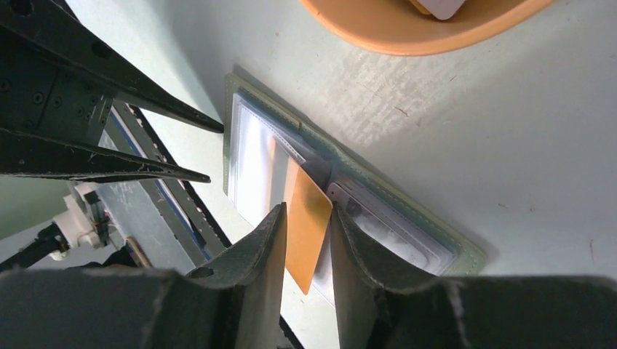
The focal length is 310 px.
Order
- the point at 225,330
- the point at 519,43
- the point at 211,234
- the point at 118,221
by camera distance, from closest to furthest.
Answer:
the point at 225,330, the point at 519,43, the point at 211,234, the point at 118,221

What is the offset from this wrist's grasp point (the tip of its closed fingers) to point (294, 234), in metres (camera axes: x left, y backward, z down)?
(0.008, -0.028, 0.017)

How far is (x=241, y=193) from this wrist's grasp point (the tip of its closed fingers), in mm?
81

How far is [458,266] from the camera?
0.131m

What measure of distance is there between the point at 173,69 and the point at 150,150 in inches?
5.50

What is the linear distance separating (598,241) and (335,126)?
4.00 inches

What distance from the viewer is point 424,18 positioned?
0.284 feet

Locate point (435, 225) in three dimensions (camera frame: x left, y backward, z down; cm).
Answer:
(-5.2, -13.1, 2.1)

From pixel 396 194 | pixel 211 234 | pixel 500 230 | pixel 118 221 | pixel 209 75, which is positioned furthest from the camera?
pixel 118 221

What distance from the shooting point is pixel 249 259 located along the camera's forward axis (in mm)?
83

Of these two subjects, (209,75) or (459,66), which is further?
(209,75)

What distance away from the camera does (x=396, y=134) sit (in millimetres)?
126

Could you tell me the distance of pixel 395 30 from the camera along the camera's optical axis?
7.5 centimetres

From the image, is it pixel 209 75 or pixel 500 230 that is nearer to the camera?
pixel 500 230

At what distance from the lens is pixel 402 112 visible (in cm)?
12.1

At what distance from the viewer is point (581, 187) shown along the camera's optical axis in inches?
3.61

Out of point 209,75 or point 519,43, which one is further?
point 209,75

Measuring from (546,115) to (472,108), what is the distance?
2.0 centimetres

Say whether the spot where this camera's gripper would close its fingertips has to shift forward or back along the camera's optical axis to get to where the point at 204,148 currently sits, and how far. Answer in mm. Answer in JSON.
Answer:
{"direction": "forward", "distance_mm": 100}

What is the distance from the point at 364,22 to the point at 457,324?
68 millimetres

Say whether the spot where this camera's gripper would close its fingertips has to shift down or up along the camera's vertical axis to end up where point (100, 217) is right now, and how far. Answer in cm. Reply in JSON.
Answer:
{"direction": "down", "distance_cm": 9.5}

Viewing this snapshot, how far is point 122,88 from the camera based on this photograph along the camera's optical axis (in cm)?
16.1

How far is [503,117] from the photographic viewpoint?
98mm

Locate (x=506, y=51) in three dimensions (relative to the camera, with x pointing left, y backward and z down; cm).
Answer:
(-5.7, -9.0, -3.6)

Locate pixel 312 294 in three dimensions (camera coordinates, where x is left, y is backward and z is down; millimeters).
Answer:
(-1, -232, 89)

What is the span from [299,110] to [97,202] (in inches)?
29.91

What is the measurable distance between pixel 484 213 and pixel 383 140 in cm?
4.7
